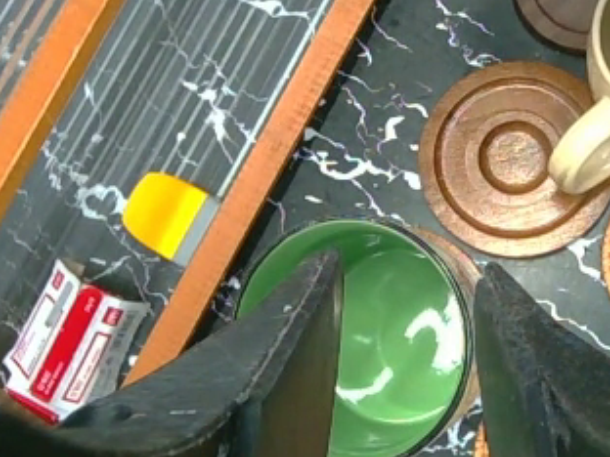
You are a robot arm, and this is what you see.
[request] distance from camera to the point at (190, 88) in centimeters? Just the number.
[reply] 48.4
[request] Any idea how far the point at (304, 438) is from the point at (87, 190) in centimeters? Just the number.
[reply] 41.7
[request] the depth at the point at (307, 194) in centimeters? Just the number.
[reply] 45.2
[request] How far would I have to move to get from the point at (378, 360) to the point at (307, 194) in a straight line in centimeters? Just the number.
[reply] 10.6
[request] What's the distance to the point at (304, 438) from the camera position in centimeters? Just the number.
[reply] 10.7
[request] What's nearer the camera in this picture, the point at (135, 38) or the point at (378, 360)?
[reply] point at (378, 360)
